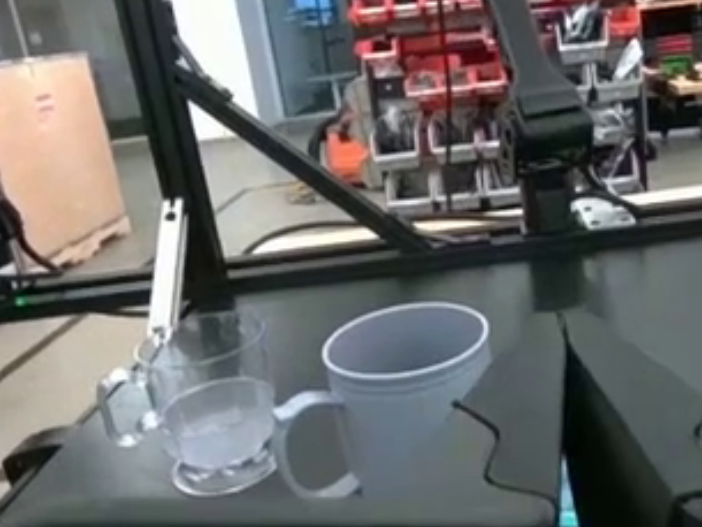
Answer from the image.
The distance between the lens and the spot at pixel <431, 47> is 83.7 in.
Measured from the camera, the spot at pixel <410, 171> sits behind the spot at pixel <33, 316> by 55.6 in.
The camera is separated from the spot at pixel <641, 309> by 21.9 in.
